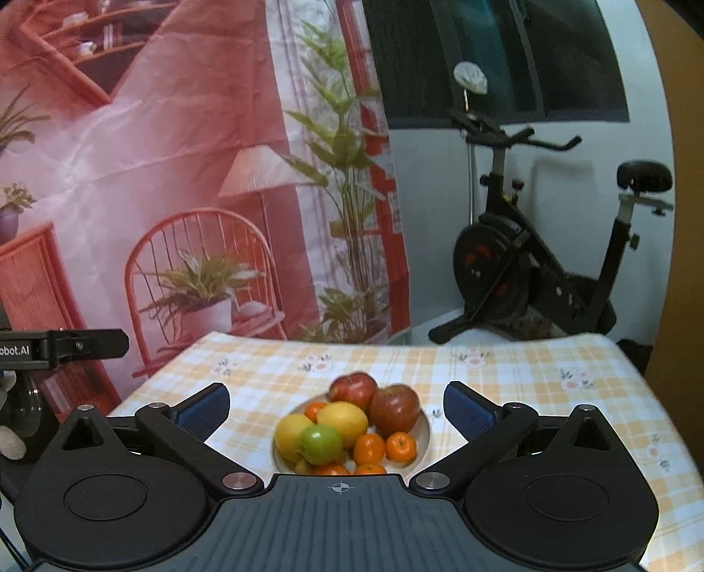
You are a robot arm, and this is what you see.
Looking through the camera, the point at (430, 209) is about 61.1 inches away.
The camera is separated from the point at (399, 221) by 44.0 inches.
The depth of the point at (299, 375) is 22.3 inches.
